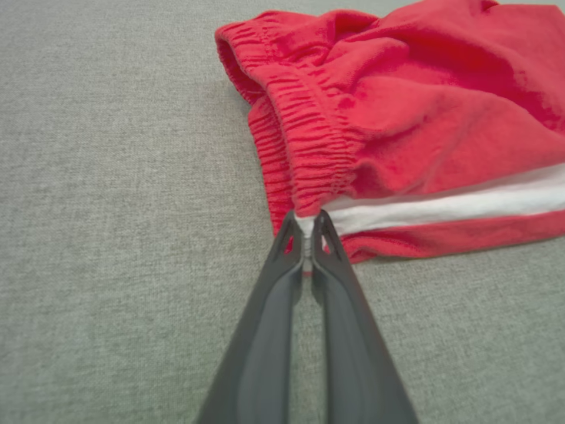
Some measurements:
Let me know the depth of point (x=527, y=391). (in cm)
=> 10.0 cm
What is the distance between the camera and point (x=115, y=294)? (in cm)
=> 10.4 cm
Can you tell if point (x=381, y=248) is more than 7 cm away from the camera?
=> Yep
